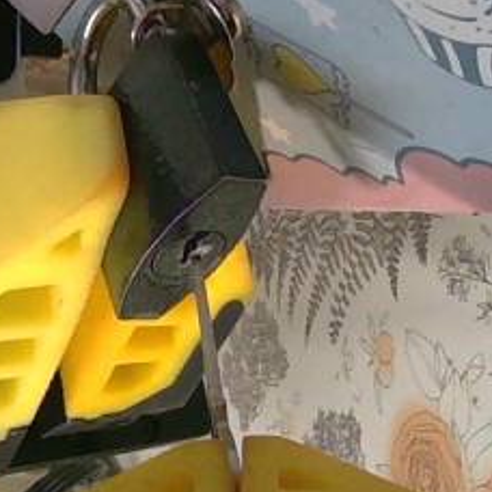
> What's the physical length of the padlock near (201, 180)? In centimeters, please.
3.8 cm
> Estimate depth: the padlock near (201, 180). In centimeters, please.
10.4 cm
